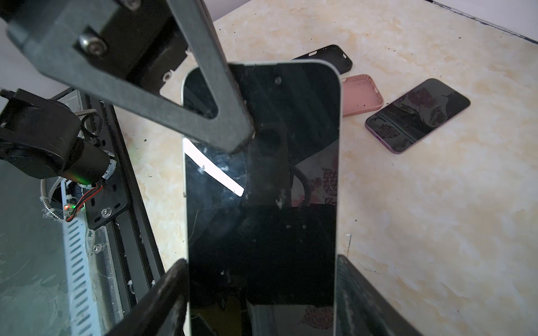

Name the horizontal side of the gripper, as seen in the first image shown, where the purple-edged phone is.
Right
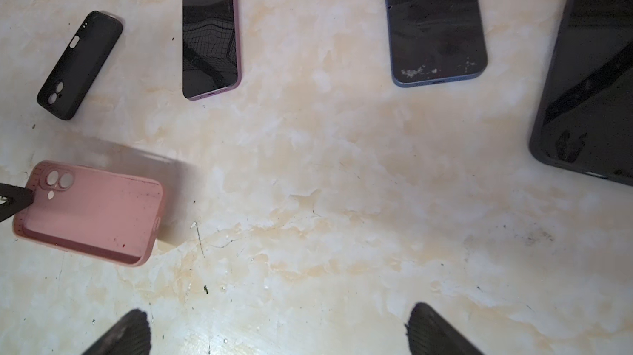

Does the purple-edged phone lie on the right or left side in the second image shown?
Left
